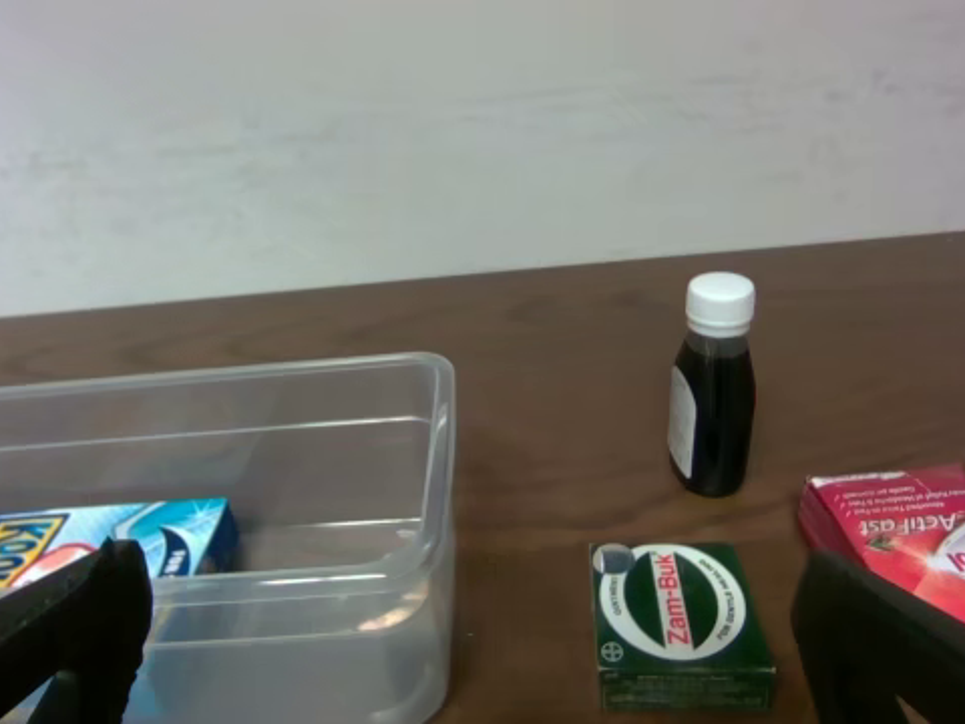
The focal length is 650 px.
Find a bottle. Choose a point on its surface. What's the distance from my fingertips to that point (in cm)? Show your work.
Where the fingertips would meet: pixel (469, 599), depth ≈ 9.5 cm
Bottle: pixel (710, 401), depth ≈ 31.0 cm
Ahead = object depth - fingertip depth = 31.0 - 9.5 = 21.5 cm
Right of the fingertips ≈ 11.4 cm
Down from the fingertips ≈ -1.5 cm
Straight-line distance = sqrt(ahead^2 + right^2 + down^2) = sqrt(21.5^2 + 11.4^2 + (-1.5)^2) = 24.4 cm
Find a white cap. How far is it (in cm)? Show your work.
Pixel: (720, 290)
Edge pixels: (686, 304), (752, 304)
Apparent size = 752 - 686 = 66 px
Physical size ≈ 2.8 cm
Depth = focal length * physical size / apparent size = 650 * 2.8 / 66 = 27.6 cm
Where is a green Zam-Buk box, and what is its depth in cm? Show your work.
Pixel: (684, 656)
Edge pixels: (596, 626), (758, 626)
Apparent size = 758 - 596 = 162 px
Physical size ≈ 6.1 cm
Depth = focal length * physical size / apparent size = 650 * 6.1 / 162 = 24.5 cm
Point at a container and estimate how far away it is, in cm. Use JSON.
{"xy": [296, 640], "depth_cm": 20.4}
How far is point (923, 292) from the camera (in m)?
0.497
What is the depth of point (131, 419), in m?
0.314
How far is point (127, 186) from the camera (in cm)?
56.8
